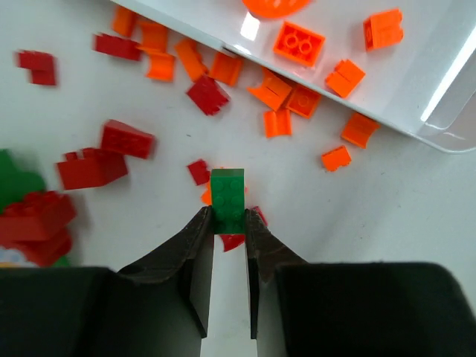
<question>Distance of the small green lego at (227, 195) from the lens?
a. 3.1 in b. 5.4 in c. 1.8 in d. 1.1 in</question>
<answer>b</answer>
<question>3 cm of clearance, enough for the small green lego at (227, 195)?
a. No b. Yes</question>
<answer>b</answer>
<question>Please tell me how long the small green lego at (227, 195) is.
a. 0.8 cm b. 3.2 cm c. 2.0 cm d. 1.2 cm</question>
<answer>b</answer>
